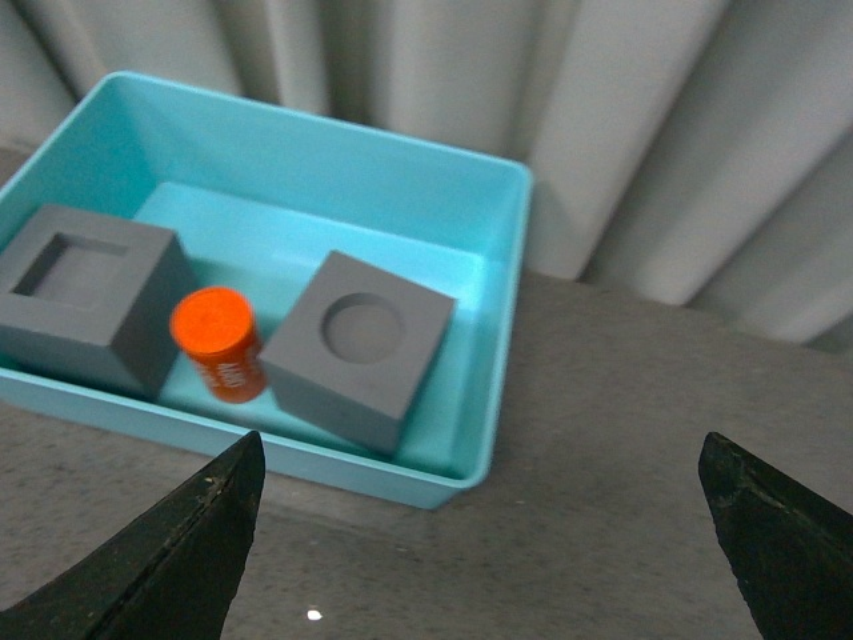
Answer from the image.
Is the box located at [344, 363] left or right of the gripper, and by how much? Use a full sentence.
The sideways correction needed to align the end effector with the box located at [344, 363] is 5.7 centimeters to the left.

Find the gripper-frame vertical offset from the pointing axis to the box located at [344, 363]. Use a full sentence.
The TCP, moving up or down in the tool frame to center on the box located at [344, 363], needs to go 10.3 centimeters down.

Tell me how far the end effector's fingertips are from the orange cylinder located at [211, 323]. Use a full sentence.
Measured from the fingertips, the orange cylinder located at [211, 323] is 25.3 centimeters away.

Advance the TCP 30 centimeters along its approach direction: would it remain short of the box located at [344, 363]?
no

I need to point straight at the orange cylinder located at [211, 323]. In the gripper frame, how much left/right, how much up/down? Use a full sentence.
In the gripper's frame, pointing the fingers straight at the orange cylinder located at [211, 323] calls for a shift of 13.6 centimeters to the left and 8.5 centimeters down.

